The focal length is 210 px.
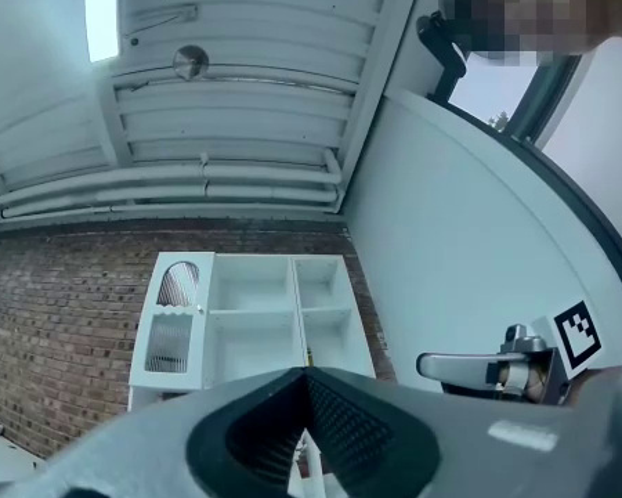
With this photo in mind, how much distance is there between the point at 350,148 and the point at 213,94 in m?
1.072

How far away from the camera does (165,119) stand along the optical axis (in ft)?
4.058

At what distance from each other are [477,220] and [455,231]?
0.119 meters

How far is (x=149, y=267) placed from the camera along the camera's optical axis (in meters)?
1.177

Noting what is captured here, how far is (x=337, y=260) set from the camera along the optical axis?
119.1 centimetres

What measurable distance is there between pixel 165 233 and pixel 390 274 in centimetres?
165.0

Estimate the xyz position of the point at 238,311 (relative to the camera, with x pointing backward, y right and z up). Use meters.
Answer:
(-0.853, -0.318, -0.275)

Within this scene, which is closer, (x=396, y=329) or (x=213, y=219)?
(x=396, y=329)

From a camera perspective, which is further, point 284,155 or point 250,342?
point 284,155

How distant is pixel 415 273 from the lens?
1.079 meters

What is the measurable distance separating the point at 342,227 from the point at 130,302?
1703mm

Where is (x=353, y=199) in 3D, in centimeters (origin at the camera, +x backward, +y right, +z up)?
(-178.2, 36.4, 42.6)

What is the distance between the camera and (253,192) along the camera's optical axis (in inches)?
57.08

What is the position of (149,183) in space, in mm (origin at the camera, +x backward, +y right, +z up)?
(-1369, -1266, 552)

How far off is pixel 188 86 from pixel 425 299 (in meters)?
2.003

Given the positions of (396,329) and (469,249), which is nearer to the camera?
(469,249)

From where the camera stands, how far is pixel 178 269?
35.44 inches

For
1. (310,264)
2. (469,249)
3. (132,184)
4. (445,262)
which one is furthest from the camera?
(132,184)

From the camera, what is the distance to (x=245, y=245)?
1480mm

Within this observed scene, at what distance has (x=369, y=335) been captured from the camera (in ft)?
4.082

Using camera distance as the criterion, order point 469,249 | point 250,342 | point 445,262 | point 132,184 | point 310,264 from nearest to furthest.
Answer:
point 469,249
point 445,262
point 250,342
point 310,264
point 132,184

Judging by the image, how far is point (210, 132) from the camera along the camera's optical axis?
4.625 feet

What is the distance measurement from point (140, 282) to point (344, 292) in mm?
1288
